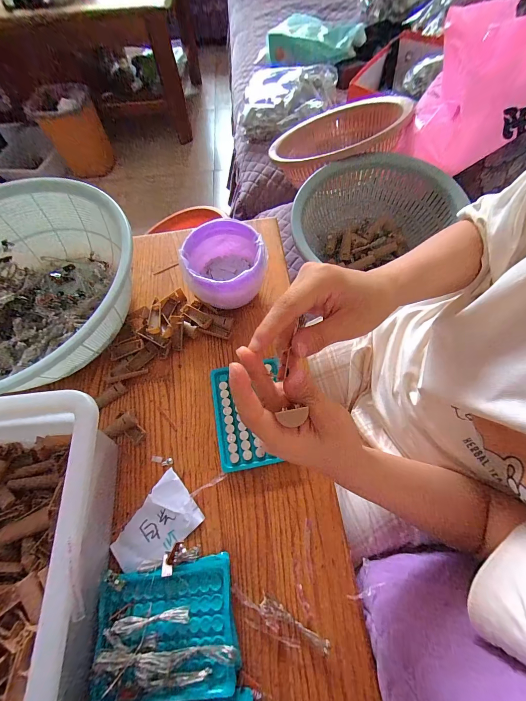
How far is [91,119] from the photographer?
121.8 centimetres

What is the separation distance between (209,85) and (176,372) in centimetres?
192.1

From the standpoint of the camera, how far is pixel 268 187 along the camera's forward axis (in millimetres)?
725

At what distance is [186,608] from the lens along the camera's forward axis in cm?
27.3

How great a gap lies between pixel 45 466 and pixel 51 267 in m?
0.319

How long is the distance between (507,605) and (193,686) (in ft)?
0.864

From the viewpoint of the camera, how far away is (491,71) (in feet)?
1.444

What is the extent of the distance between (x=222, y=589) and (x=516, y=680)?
0.225m

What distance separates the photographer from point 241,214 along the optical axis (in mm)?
741

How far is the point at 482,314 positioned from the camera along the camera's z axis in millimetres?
241

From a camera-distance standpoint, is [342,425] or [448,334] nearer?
[342,425]

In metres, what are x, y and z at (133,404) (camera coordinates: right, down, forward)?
(-0.174, 0.072, 0.376)

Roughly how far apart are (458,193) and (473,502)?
489 mm

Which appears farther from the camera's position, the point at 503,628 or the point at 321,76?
the point at 321,76

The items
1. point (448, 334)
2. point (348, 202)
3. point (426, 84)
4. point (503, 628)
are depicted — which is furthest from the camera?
point (426, 84)

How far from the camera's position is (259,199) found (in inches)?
29.03

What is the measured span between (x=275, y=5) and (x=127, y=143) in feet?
2.598

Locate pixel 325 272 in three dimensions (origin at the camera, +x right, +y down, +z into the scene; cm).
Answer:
(4.2, -5.3, 18.9)

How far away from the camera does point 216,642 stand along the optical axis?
25.8 centimetres

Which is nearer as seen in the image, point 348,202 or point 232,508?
point 232,508

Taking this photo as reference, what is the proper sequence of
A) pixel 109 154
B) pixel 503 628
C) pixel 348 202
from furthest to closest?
pixel 109 154
pixel 348 202
pixel 503 628

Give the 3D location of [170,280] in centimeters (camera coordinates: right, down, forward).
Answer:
(-15.3, -11.6, 46.2)

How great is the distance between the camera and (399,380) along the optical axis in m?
0.363
